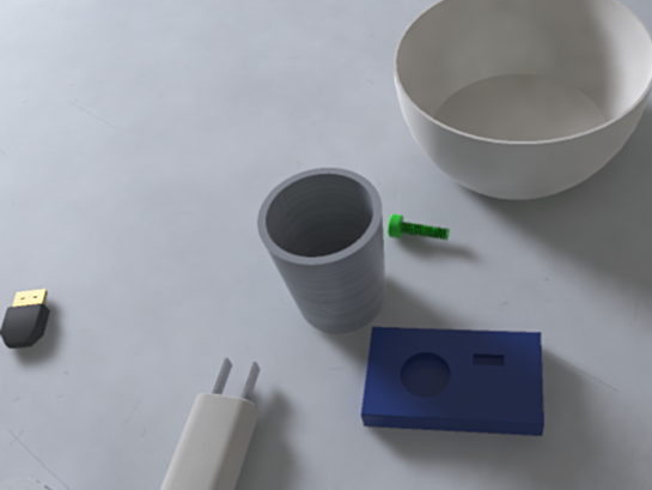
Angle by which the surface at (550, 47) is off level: 68 deg
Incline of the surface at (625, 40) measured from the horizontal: 84 deg
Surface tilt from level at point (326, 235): 86 deg
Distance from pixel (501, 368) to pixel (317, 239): 10.0 centimeters
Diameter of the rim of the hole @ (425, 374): 2.0 centimeters
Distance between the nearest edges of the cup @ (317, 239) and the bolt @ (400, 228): 1.5 centimeters
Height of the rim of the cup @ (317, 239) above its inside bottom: 5.4 centimeters
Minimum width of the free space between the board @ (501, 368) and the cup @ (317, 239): 0.8 centimeters
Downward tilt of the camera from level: 51 deg
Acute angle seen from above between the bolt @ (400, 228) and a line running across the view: 19 deg
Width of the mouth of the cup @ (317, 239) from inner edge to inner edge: 4.3 centimeters
